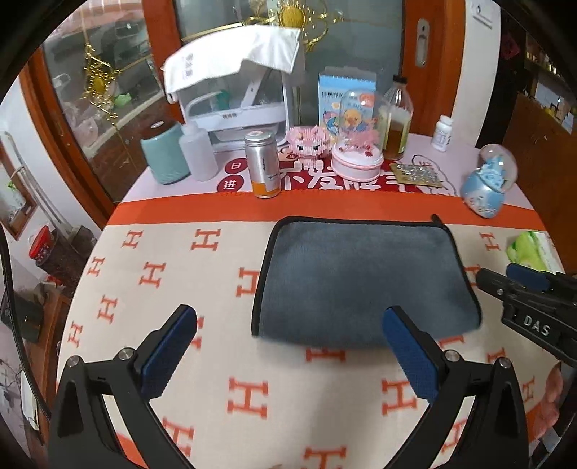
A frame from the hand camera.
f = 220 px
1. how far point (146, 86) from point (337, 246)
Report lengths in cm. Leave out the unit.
196.9
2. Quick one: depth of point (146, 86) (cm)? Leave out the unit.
118.1
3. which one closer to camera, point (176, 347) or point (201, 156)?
point (176, 347)
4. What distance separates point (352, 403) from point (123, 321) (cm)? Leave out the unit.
33.7
